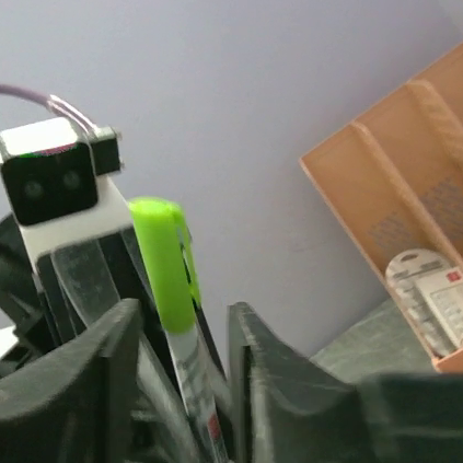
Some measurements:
> Determine whether the green cap @ (158, 216) is wider than 3 centimeters.
nope
> Report the depth value at the green cap @ (158, 216). No need to be exact.
13 centimeters
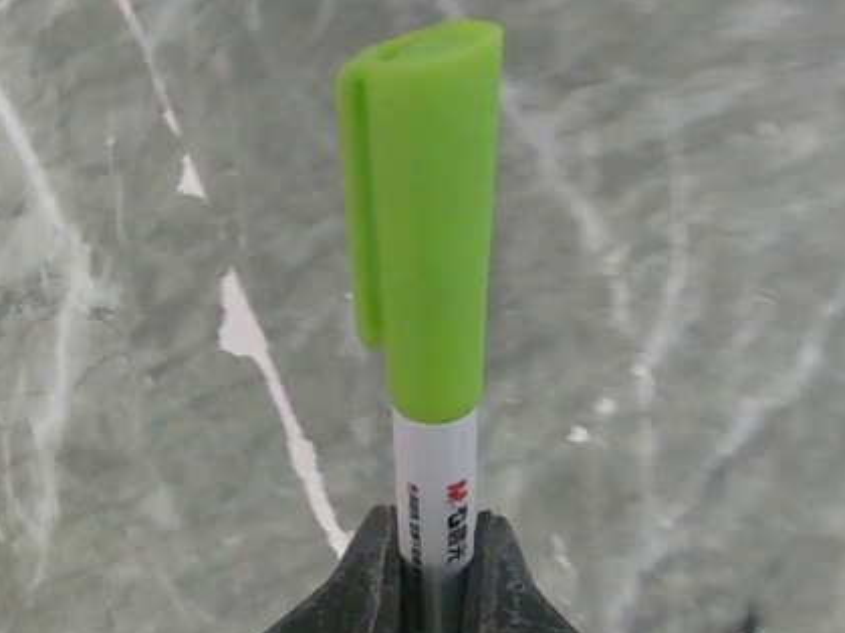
> Report the depth value at the green cap. No need to be exact.
7 centimeters
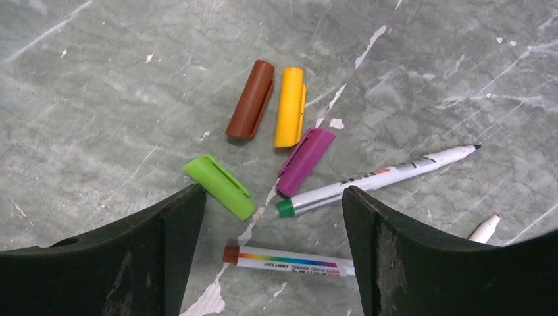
> Report the depth value at the purple cap @ (312, 146). No need to be exact.
15 centimeters
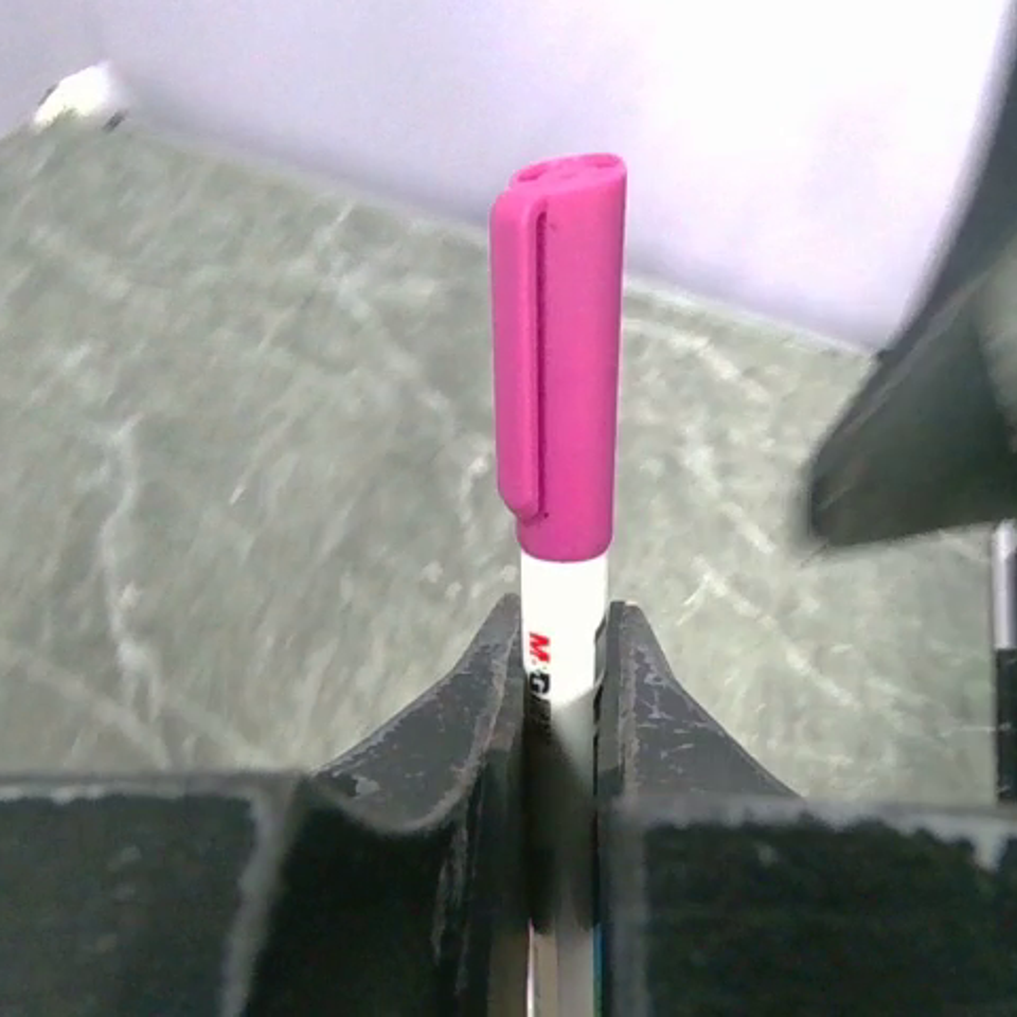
> Report the depth value at the pink-purple cap. No need to be exact.
8 centimeters
